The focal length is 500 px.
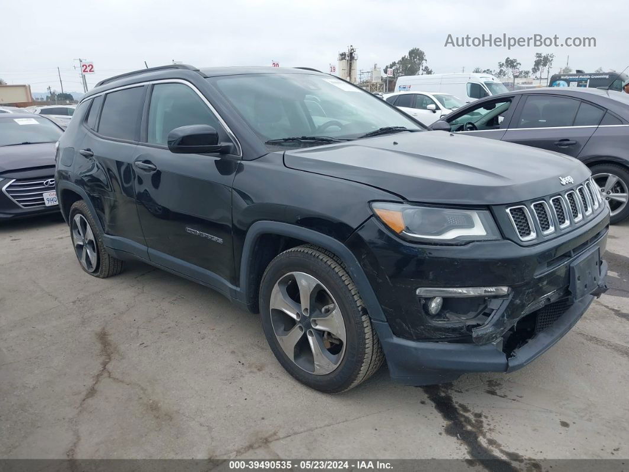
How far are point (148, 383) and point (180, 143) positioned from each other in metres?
1.40

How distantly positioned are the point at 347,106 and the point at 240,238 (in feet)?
4.42

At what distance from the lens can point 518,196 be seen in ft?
7.34

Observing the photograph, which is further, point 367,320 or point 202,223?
point 202,223

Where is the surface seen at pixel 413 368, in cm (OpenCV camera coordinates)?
(46, 61, 233)

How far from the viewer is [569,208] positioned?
8.18 ft

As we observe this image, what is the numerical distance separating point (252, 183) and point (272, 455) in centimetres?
138

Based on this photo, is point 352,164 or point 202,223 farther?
point 202,223

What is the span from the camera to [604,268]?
9.18 feet

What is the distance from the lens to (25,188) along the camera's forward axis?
6.67 metres

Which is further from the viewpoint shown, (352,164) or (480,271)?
(352,164)

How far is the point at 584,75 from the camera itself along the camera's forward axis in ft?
61.3

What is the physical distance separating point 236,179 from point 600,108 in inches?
193

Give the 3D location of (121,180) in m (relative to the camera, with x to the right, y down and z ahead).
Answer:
(-1.45, -0.42, 3.78)

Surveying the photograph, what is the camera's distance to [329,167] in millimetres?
2531

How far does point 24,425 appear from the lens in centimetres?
262

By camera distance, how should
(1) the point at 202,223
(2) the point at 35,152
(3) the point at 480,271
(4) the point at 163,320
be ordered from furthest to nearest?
1. (2) the point at 35,152
2. (4) the point at 163,320
3. (1) the point at 202,223
4. (3) the point at 480,271

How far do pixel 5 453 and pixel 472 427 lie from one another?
2.25 m

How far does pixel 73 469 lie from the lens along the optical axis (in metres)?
2.29

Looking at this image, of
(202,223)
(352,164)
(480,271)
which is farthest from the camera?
(202,223)

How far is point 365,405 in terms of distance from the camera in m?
2.64

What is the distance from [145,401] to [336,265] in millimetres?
1324

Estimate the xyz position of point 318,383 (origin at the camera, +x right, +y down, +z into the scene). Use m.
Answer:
(0.02, 0.78, 2.69)
